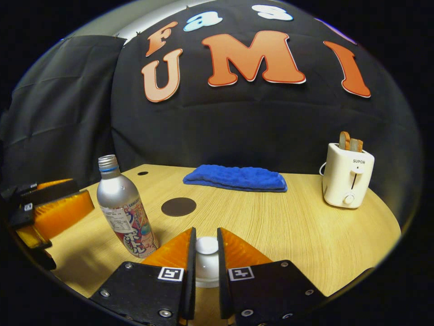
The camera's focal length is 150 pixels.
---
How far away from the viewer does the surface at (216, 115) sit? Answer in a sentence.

It's about 55.1 centimetres away.

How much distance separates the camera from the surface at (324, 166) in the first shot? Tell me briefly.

46.6 centimetres from the camera.

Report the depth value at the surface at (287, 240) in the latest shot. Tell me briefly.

Depth: 21.6 centimetres.

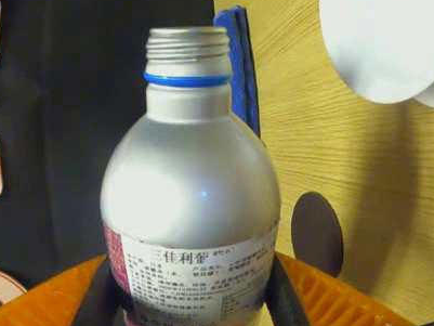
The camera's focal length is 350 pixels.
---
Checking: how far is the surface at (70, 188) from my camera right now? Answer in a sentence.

It's roughly 45.8 centimetres from the lens.

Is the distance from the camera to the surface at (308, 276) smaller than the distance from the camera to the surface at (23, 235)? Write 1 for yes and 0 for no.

1

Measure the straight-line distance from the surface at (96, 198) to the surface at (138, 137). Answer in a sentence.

I'd say 40.3 centimetres.

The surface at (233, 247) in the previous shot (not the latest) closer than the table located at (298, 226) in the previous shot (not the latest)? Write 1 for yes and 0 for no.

1

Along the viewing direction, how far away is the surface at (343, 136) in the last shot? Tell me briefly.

Roughly 21.3 centimetres from the viewpoint.

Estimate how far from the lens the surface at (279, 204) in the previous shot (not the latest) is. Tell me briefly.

About 35.6 centimetres from the camera.

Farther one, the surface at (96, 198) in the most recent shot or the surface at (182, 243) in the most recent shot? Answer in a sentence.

I'd go with the surface at (96, 198) in the most recent shot.

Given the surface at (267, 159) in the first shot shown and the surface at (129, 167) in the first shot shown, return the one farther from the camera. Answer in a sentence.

That would be the surface at (129, 167) in the first shot shown.

